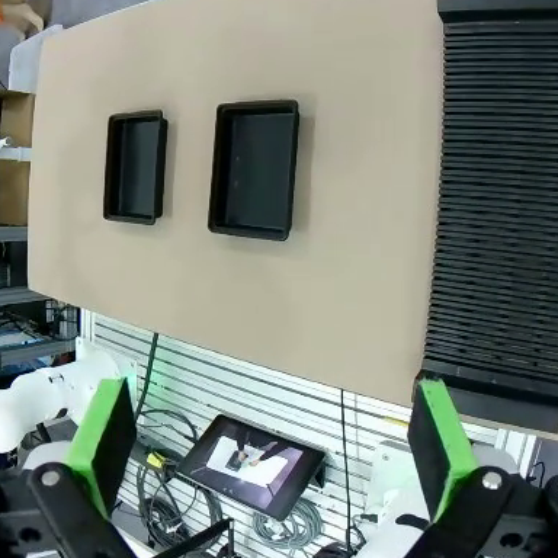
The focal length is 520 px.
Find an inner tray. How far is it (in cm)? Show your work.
Position in the image: (256, 132)
Edge pixels: (248, 238), (259, 101)
Size in the image = sqrt((259 - 248)**2 + (238 - 101)**2) = 137 px
True size ~ 19.1 cm
Distance from the camera = focal length * true size / size in the image = 520 * 19.1 / 137 = 72.5 cm
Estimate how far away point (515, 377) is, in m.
0.524
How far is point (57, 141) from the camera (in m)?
1.047
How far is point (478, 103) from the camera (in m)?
0.538
